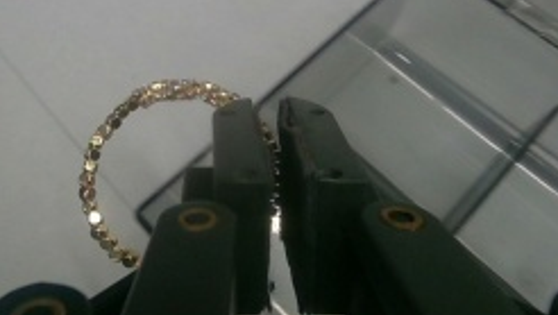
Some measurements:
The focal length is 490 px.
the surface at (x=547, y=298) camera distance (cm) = 16.5
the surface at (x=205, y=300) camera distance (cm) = 5.6
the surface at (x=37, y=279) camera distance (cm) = 15.7
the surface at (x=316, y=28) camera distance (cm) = 19.9
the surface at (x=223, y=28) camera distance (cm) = 19.6
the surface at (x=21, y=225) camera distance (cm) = 16.3
